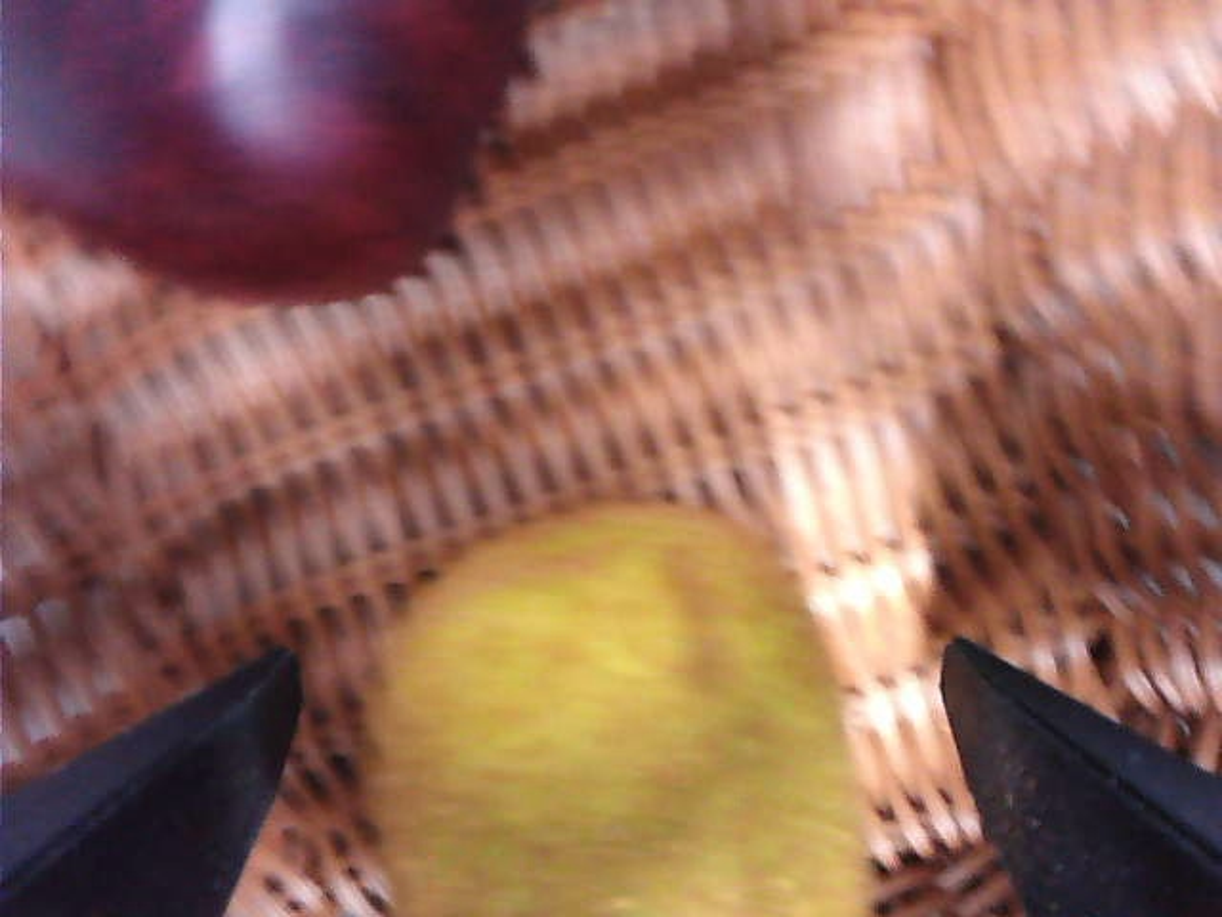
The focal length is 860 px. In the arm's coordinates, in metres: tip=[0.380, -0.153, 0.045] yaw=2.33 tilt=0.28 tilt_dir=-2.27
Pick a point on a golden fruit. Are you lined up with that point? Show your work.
Golden fruit: at (621, 717)
Where the gripper would land: (632, 667)
Error right in the picture ≈ 0.000 m
Error up in the picture ≈ 0.007 m (as if seen from straight overhead; perspective puts the point's pixel below the landing spot)
Picture right, in the arm's axes = (cos(yaw), sin(yaw)) = (cos(2.33), sin(2.33)) = (-0.688, 0.725)
Picture up, in the arm's axes = (-sin(yaw), cos(yaw)) = (-0.725, -0.688)
Move = error right · picture right + error up · picture up = 0.000 · (-0.688, 0.725) + 0.007 · (-0.725, -0.688) = (-0.005, -0.005) m
Goal = tip + move = (0.380, -0.153) + (-0.005, -0.005) = (0.375, -0.158) m
Distance to move = √((-0.005)² + (-0.005)²) = 0.007 m
Lined up (within 0.02 m)? 0.007 < 0.02, so yes
